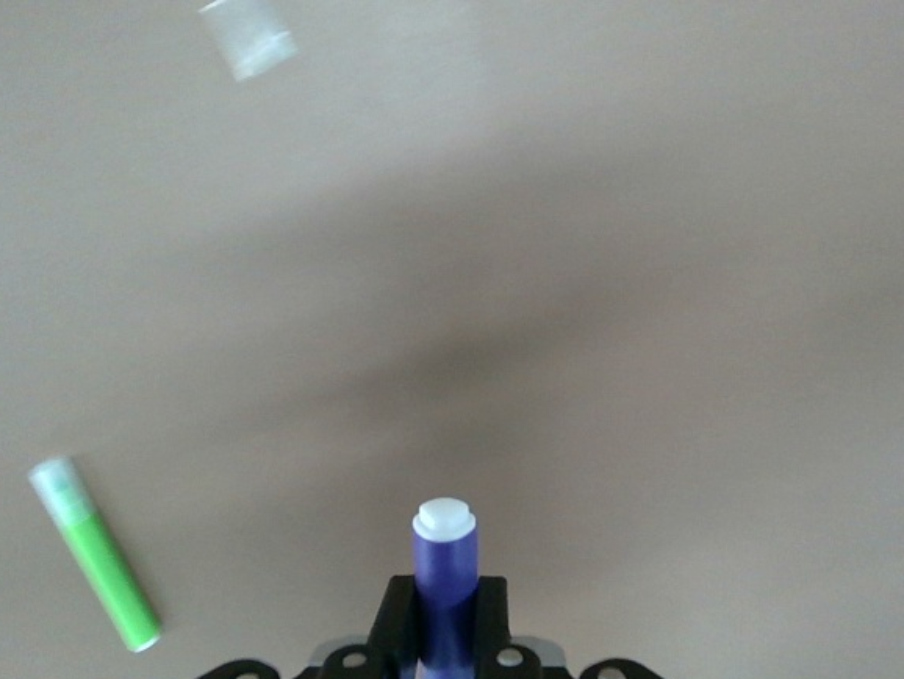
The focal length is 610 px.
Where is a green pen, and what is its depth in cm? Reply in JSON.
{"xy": [100, 560], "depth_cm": 32.9}
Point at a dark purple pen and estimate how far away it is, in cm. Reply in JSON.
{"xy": [444, 571], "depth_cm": 13.8}
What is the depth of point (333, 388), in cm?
30.9
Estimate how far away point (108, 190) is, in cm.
26.3
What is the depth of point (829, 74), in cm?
27.2
